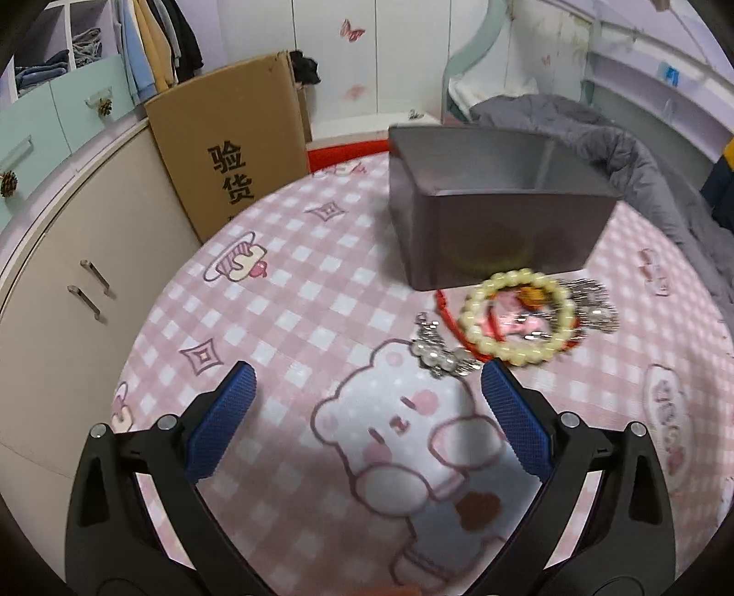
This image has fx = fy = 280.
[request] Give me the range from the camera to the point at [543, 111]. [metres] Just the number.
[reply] 0.991
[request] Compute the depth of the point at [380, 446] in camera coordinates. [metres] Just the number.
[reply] 0.111
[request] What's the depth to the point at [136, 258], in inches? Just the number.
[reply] 21.5
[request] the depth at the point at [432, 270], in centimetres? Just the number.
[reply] 15.4
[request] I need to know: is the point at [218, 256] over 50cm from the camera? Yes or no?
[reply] No
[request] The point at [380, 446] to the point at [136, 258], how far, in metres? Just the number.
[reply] 0.760
